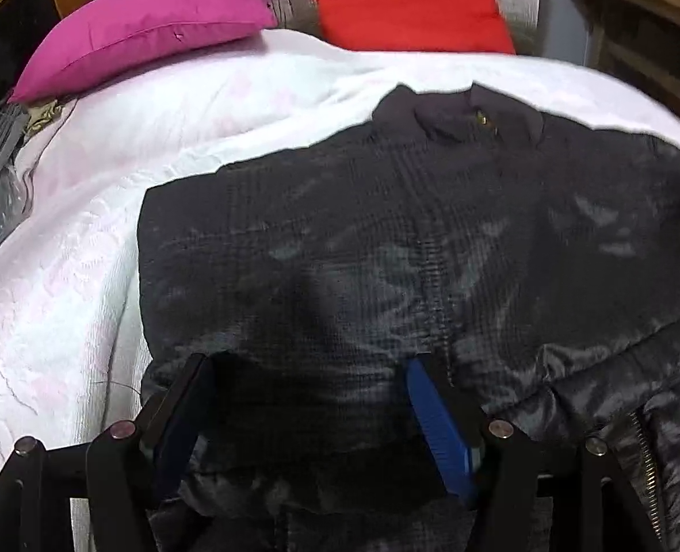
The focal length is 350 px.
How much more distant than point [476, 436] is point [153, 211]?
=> roughly 3.8 inches
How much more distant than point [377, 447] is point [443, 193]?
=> roughly 1.9 inches
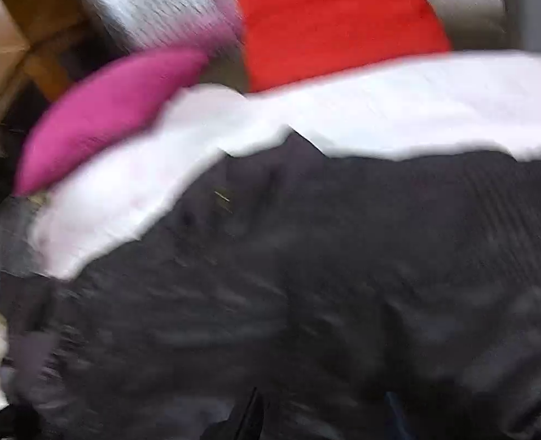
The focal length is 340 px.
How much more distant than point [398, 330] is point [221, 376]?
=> roughly 1.3 inches
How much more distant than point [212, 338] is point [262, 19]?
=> roughly 17.2 inches
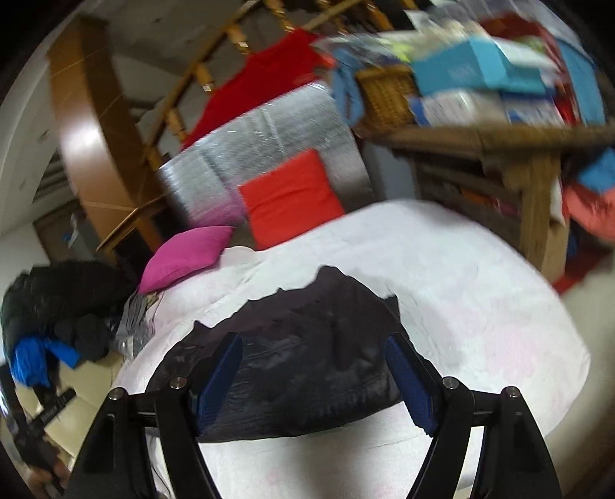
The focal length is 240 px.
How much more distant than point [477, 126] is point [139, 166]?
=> roughly 26.0 inches
